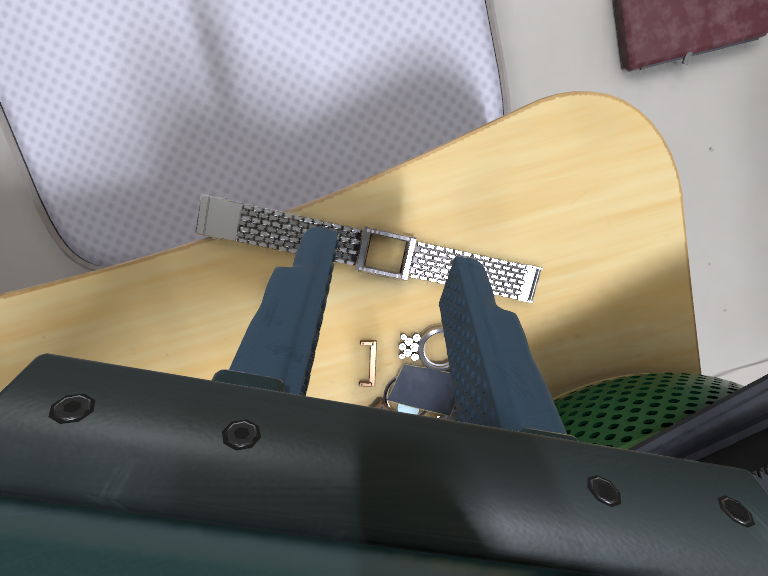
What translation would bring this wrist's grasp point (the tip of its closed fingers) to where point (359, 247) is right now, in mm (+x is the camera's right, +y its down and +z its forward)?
(-14, -13, 65)

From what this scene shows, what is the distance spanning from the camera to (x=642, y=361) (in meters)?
0.245

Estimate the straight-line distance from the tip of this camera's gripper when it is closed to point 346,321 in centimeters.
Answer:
8.3

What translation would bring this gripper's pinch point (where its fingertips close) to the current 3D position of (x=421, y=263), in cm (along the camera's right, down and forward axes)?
(1.6, -0.6, 7.1)

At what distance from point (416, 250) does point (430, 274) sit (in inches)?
0.55

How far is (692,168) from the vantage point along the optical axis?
1.660 ft

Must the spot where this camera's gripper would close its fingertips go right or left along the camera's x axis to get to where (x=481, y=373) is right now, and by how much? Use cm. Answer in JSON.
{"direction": "right", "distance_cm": 2.0}

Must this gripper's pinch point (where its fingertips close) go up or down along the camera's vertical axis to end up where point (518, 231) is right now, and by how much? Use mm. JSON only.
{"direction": "up", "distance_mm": 22}

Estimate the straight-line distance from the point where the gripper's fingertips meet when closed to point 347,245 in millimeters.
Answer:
70

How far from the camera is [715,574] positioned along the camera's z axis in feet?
0.183

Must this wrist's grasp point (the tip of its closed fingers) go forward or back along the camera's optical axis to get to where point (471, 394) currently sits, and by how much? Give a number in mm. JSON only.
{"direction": "back", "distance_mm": 47}

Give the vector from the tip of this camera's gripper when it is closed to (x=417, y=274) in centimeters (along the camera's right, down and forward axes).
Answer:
(1.4, 0.0, 7.2)

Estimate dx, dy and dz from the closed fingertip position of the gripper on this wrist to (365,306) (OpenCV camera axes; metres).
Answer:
(-0.012, 0.016, 0.076)

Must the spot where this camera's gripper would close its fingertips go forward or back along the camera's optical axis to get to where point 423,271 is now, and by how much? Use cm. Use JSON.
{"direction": "forward", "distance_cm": 7.2}

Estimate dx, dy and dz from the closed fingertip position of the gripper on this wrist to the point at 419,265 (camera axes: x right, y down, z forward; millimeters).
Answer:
(15, -5, 70)

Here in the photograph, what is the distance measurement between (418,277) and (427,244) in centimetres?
1.7

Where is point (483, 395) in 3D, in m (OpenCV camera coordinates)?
(0.022, 0.024, 0.100)

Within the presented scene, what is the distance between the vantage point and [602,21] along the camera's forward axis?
0.469 meters

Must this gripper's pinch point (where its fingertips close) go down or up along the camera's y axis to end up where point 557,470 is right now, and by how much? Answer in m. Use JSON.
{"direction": "down", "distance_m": 0.033}
